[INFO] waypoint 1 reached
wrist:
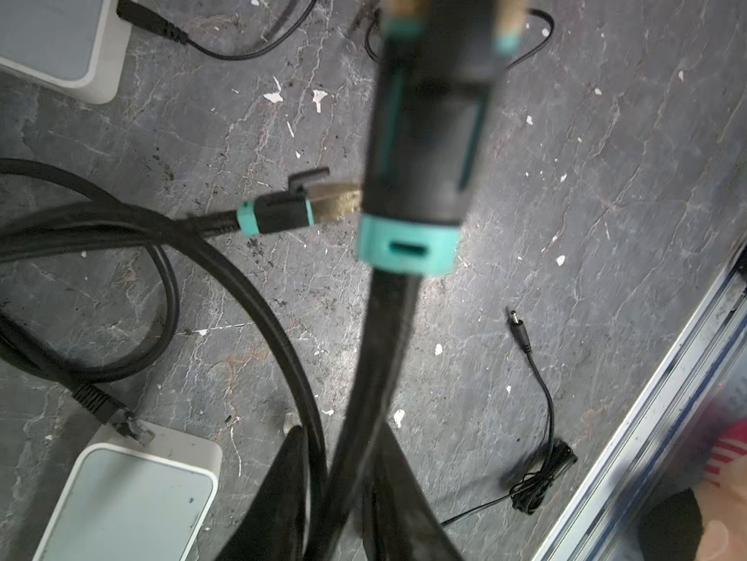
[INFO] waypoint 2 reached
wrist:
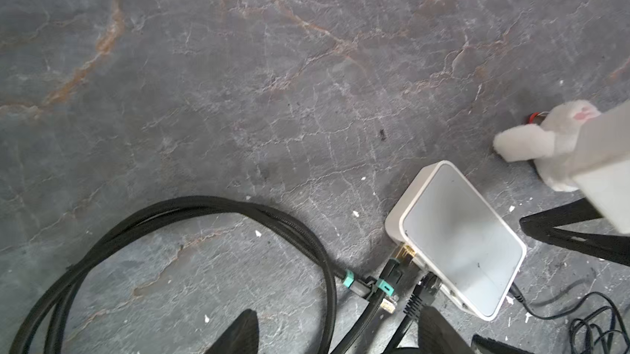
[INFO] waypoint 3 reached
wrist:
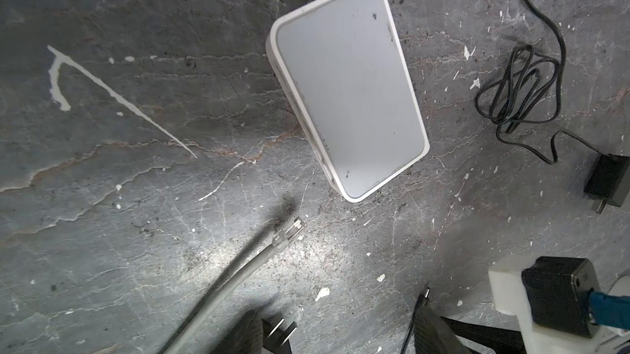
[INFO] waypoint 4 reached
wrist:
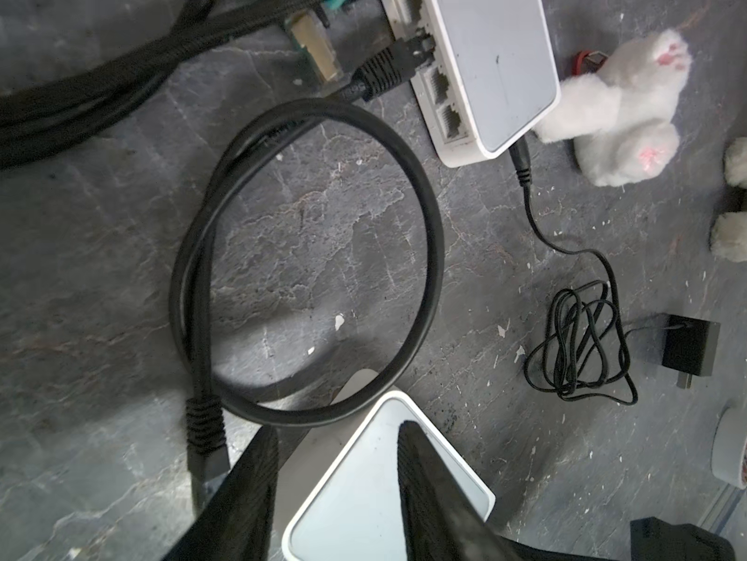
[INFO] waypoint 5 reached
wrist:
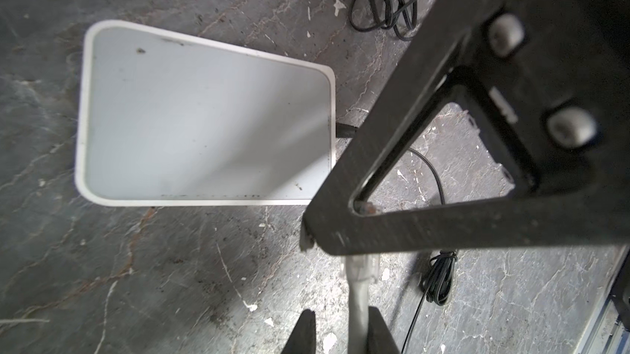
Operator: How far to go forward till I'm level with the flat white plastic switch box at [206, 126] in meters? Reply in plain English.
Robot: Depth-wise, along the approach, the flat white plastic switch box at [206, 126] lies in front of the fingers by 0.048m.
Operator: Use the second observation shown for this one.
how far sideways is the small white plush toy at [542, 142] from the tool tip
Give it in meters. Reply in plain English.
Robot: With respect to the gripper tips, the lateral displacement of the small white plush toy at [542, 142] is 0.181m right.
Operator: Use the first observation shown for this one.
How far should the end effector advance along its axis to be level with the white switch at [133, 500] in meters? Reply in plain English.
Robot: Depth-wise, along the approach, the white switch at [133, 500] lies in front of the fingers by 0.034m.
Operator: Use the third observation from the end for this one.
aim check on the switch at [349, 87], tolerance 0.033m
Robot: No.
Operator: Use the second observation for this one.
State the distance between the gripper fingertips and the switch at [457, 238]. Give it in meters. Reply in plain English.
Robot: Distance from the fingertips to the switch at [457, 238]: 0.133m.
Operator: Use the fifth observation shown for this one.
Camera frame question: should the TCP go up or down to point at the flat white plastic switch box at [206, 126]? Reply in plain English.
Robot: The gripper, to aim squarely at the flat white plastic switch box at [206, 126], must move in the image up.
